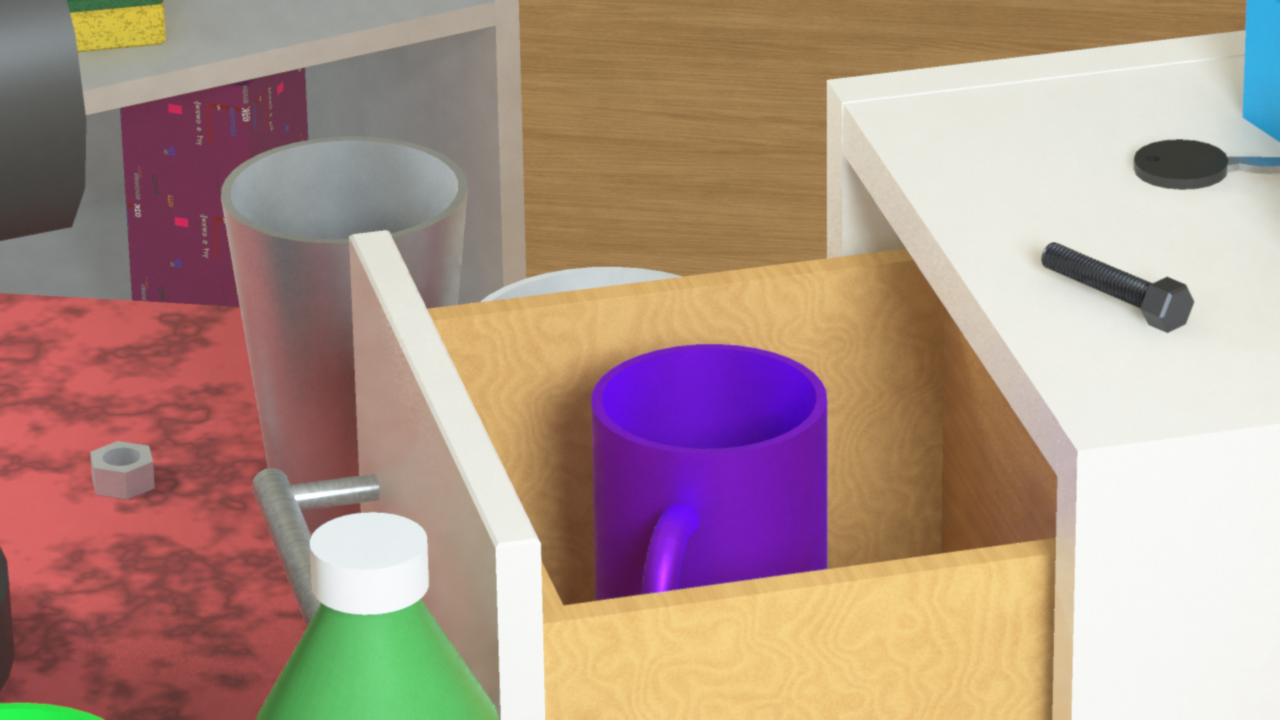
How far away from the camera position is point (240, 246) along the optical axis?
1.80 m

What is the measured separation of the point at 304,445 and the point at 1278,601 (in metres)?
0.40

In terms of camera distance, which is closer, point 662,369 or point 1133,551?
point 1133,551

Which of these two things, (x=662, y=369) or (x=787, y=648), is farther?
(x=662, y=369)

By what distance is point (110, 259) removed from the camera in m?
3.29

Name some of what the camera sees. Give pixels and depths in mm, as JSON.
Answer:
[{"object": "bolt", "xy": [1152, 299], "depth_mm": 1571}, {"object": "key", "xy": [1193, 164], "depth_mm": 1661}]

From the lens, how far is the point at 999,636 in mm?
1566

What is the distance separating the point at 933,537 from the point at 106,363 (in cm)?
33.5

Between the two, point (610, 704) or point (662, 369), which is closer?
point (610, 704)

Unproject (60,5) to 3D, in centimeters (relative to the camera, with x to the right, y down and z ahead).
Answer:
(-15.5, -9.5, 153.5)

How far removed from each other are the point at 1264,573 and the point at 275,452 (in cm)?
41.1

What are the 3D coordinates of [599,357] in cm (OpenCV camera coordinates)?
(-1.2, -0.1, 170.7)

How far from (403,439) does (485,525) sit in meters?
0.11

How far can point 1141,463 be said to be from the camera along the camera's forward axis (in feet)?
4.99

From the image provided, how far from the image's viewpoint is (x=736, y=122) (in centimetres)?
399.4

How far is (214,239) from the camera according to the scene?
306.9cm

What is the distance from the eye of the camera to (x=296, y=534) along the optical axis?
1.65m

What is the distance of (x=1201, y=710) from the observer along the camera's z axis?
1560 millimetres
